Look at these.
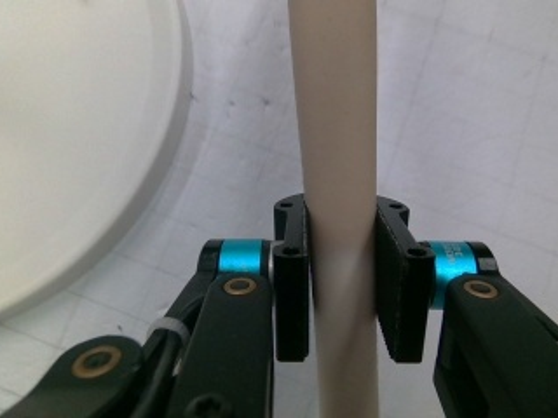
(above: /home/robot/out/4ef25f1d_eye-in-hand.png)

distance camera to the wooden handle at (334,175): 79 millimetres.
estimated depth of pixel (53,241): 142 millimetres.
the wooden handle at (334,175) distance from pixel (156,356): 47 millimetres.
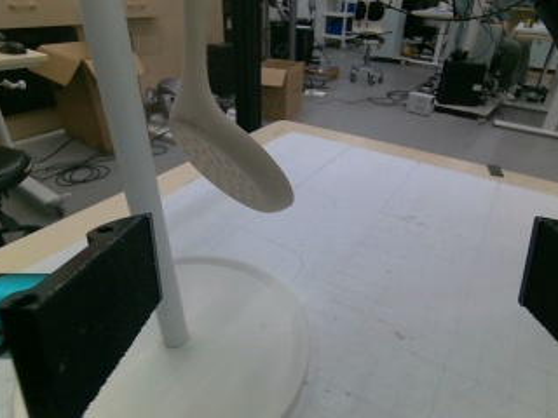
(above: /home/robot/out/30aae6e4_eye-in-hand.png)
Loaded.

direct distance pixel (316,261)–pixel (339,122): 2483 millimetres.
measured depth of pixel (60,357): 61 millimetres.
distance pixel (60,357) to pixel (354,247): 380 millimetres.
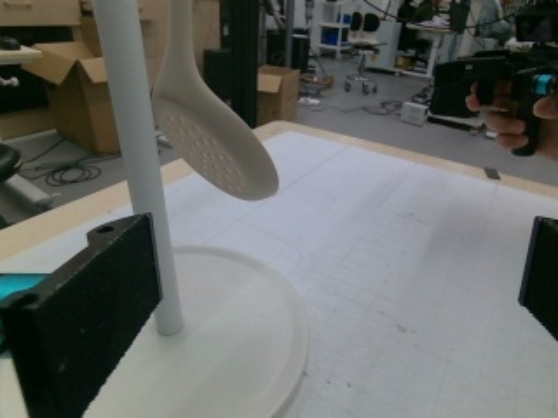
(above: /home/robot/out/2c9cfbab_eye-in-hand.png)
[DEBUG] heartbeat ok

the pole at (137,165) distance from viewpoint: 211 millimetres.
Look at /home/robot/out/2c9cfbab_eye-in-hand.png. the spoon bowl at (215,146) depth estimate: 234 millimetres.
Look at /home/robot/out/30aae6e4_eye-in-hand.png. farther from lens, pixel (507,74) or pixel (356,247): Pixel (507,74).
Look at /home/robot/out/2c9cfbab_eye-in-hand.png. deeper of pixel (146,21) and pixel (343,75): Pixel (343,75).
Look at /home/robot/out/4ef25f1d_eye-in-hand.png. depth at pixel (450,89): 152 millimetres.
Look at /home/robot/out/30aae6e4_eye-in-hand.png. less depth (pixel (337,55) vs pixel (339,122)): Pixel (339,122).
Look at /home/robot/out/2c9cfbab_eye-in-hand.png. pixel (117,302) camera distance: 81 millimetres.
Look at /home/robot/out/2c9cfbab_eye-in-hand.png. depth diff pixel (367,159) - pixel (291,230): 202 millimetres.
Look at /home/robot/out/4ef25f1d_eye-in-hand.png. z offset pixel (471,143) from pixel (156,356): 87 millimetres.
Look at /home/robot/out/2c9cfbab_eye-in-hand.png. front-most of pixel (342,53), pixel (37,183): Pixel (37,183).
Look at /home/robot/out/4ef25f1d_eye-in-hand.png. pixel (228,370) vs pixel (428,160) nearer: Pixel (228,370).
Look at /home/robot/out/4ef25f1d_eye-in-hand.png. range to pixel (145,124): 146 millimetres.
